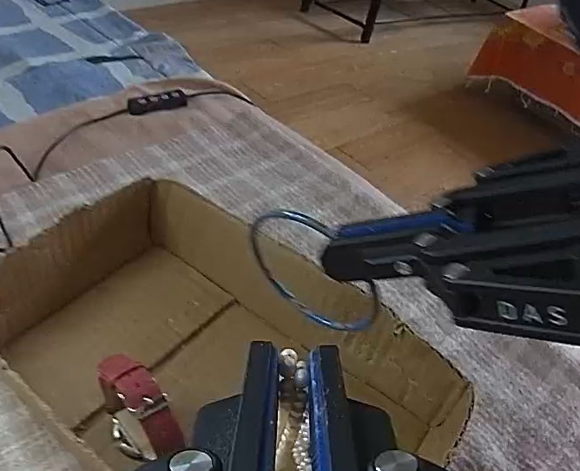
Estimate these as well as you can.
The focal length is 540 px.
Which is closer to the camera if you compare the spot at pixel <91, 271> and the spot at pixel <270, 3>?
The spot at pixel <91, 271>.
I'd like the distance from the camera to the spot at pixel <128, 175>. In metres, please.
0.455m.
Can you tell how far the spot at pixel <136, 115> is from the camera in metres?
0.533m.
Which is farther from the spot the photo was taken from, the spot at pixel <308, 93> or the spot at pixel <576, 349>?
The spot at pixel <308, 93>.
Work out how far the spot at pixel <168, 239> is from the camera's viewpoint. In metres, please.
0.388m.
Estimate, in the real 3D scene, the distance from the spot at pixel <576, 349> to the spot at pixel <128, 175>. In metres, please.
0.411m.
